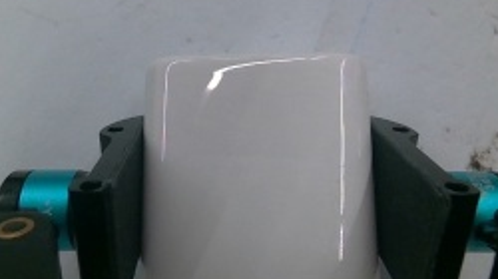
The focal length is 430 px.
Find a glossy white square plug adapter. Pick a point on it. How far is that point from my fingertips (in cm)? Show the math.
Where the fingertips would meet: pixel (252, 174), depth: about 11.4 cm
Glossy white square plug adapter: pixel (259, 234), depth: about 7.5 cm
Forward = object depth - fingertip depth = 7.5 - 11.4 = -3.9 cm
Right of the fingertips: about -0.2 cm
Down from the fingertips: about 0.8 cm
Total distance = sqrt(forward^2 + right^2 + down^2) = sqrt((-3.9)^2 + (-0.2)^2 + 0.8^2) = 4.0 cm
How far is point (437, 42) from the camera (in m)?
0.12
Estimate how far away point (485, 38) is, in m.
0.12
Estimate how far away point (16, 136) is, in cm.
11.9
